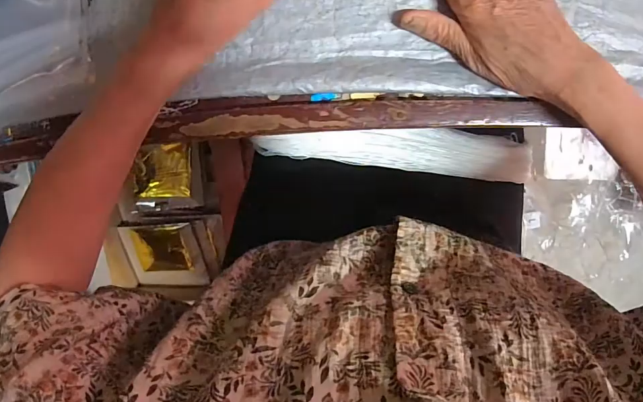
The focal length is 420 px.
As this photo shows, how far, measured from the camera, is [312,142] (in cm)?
46.4

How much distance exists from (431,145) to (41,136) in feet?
1.35

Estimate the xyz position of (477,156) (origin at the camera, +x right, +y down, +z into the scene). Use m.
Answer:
(0.182, -0.053, 0.463)

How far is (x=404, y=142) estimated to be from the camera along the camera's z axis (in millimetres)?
474

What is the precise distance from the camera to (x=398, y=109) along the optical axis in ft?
0.95

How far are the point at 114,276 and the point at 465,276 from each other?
0.81m

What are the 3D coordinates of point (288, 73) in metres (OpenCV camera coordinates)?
(-0.024, -0.092, 0.291)

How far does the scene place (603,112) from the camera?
23.2cm

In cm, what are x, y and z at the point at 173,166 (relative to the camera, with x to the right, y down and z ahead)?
(-30.4, -7.3, 82.0)

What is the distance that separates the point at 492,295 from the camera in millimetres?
271

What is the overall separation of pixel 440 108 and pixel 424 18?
0.07 metres

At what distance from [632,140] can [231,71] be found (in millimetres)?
294

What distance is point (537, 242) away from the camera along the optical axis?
107.8 centimetres

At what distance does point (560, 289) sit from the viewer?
1.009ft

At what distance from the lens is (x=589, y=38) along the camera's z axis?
276 millimetres

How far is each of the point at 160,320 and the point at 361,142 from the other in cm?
28.3

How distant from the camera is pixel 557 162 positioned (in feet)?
2.79
